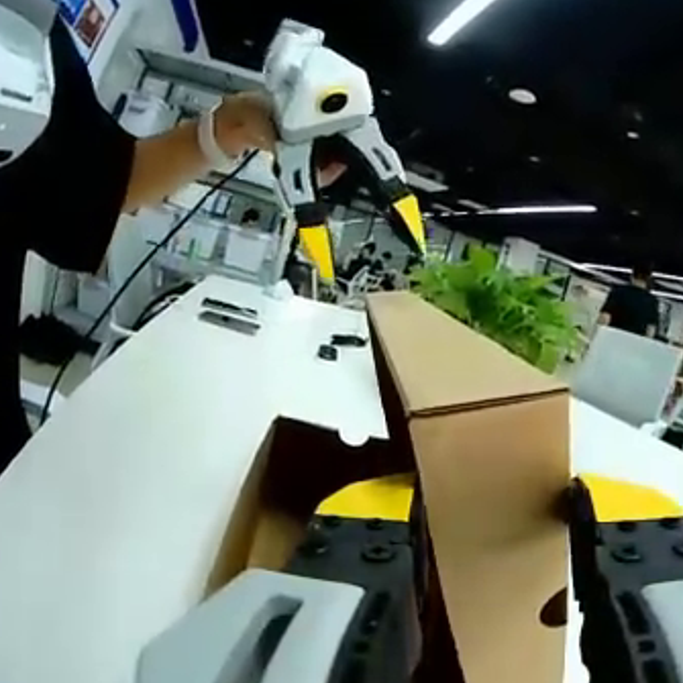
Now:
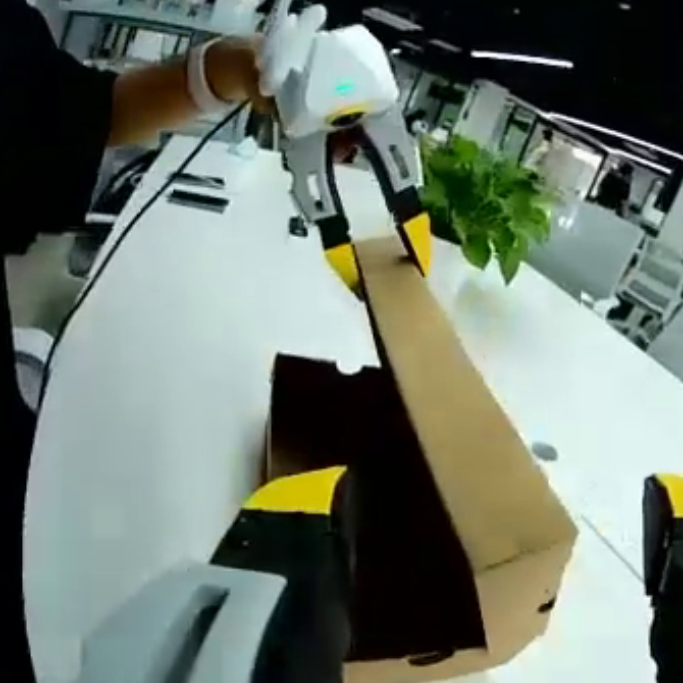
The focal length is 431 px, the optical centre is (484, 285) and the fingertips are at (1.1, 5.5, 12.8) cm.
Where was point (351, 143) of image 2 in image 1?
[337, 164]
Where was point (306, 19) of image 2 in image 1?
[307, 36]
